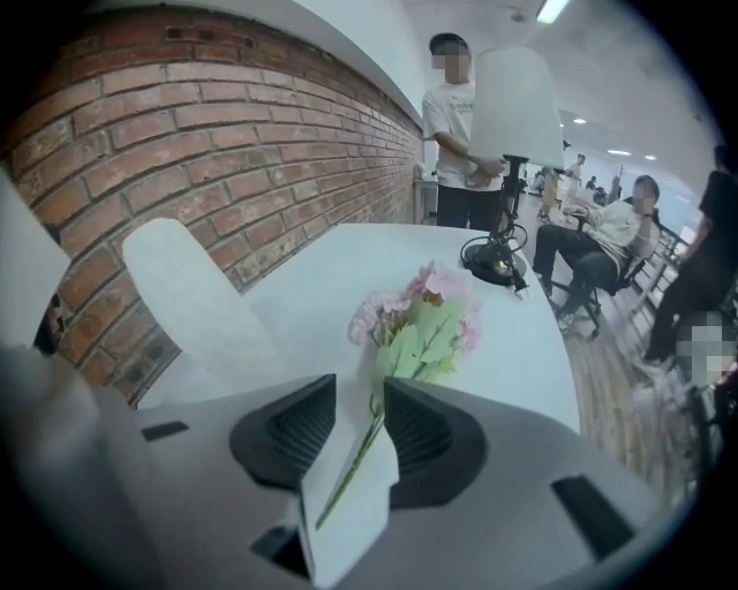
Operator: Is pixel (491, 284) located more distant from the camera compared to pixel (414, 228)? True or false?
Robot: False
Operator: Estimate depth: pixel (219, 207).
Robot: 26.9 cm
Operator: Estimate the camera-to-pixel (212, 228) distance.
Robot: 26.8 cm
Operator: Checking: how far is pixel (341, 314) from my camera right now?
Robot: 26.7 cm
